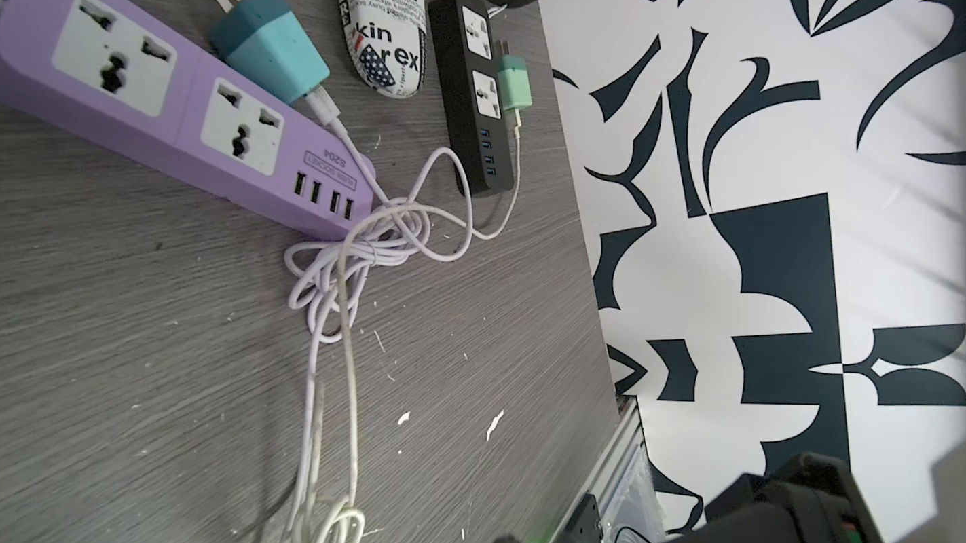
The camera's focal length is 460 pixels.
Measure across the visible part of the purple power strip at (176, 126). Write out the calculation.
Real span ~ 5.5 cm
Edge pixels: (156, 169), (211, 55)
Apparent span = sqrt((211 - 156)**2 + (169 - 55)**2) = 127 px
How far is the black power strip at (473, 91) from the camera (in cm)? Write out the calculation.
Real span ~ 5.0 cm
Edge pixels: (443, 96), (497, 88)
Apparent span = sqrt((497 - 443)**2 + (96 - 88)**2) = 55 px
Depth = focal length * real span / apparent span = 460 * 5.0 / 55 = 41.8 cm
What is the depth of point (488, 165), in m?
0.404
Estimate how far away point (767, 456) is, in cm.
67.3
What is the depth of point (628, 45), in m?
0.605
